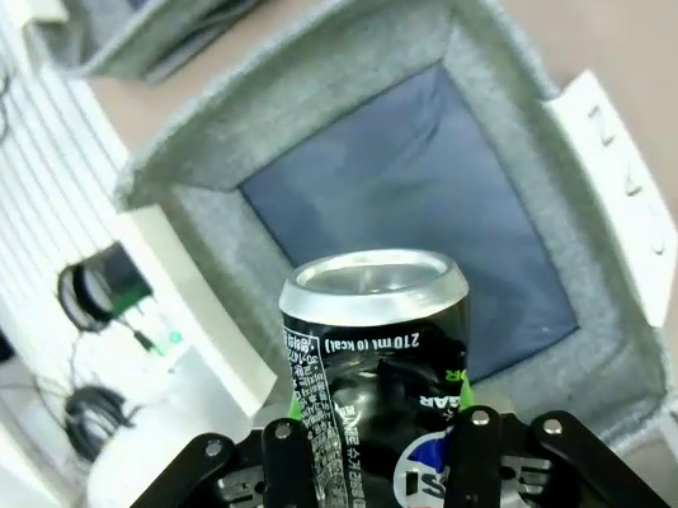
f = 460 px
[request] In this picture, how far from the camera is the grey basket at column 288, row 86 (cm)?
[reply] 26.5
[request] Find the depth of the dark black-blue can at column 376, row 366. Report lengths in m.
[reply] 0.104
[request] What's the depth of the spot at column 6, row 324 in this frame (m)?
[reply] 0.601
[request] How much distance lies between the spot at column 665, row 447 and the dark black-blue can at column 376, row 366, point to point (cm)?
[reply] 161.6
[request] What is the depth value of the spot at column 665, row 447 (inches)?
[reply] 45.7
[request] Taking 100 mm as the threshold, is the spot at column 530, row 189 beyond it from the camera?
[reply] Yes.
